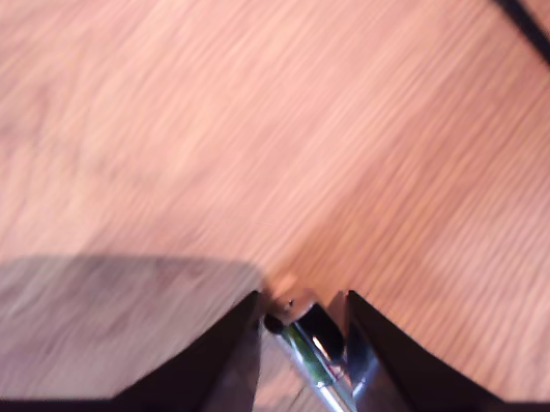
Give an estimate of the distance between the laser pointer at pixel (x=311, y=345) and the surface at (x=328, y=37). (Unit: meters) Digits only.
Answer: 0.086
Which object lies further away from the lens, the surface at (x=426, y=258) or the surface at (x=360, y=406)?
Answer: surface at (x=426, y=258)
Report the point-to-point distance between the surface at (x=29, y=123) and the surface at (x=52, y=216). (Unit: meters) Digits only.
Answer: 0.024
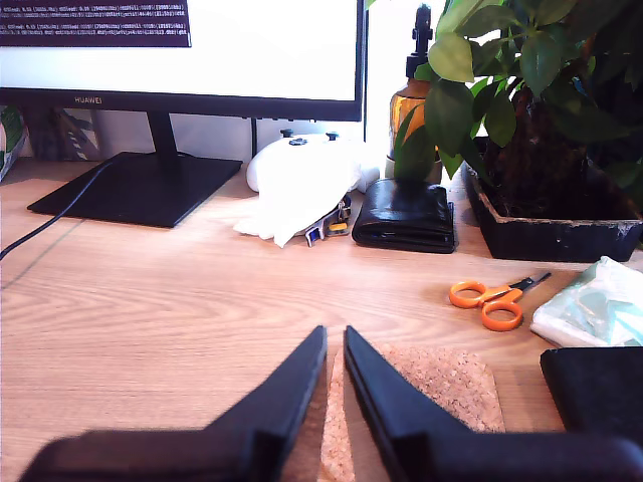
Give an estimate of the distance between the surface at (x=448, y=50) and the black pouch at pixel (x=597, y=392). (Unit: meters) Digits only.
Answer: 0.261
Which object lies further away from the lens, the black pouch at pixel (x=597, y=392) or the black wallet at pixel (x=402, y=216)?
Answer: black wallet
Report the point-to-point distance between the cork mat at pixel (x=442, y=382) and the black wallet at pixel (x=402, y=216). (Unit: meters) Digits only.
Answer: 0.183
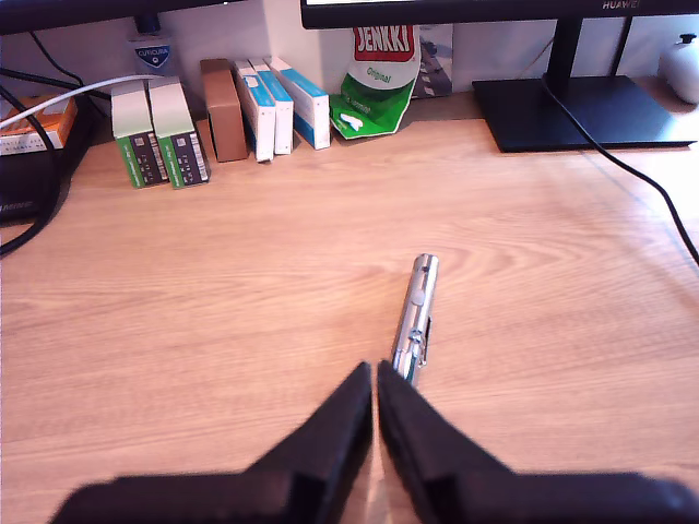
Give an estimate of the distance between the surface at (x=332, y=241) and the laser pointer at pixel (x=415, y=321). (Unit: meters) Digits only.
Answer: 0.112
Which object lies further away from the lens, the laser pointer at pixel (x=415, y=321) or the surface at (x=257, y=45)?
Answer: surface at (x=257, y=45)
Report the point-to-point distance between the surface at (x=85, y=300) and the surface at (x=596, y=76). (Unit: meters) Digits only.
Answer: 0.600
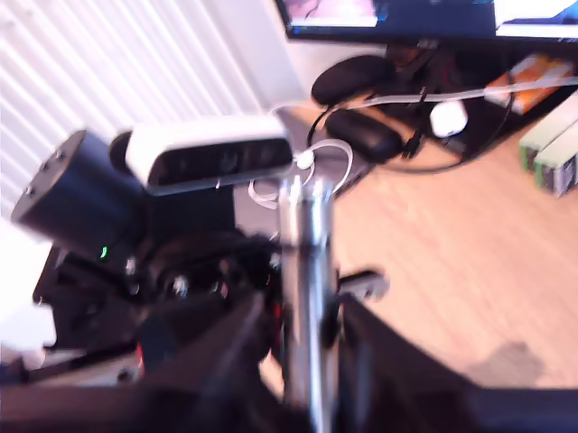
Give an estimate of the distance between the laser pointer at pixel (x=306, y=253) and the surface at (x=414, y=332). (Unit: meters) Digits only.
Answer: 0.373
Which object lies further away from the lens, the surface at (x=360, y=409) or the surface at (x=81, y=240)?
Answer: surface at (x=81, y=240)
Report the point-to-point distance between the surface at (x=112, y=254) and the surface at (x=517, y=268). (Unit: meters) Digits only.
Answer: 0.410
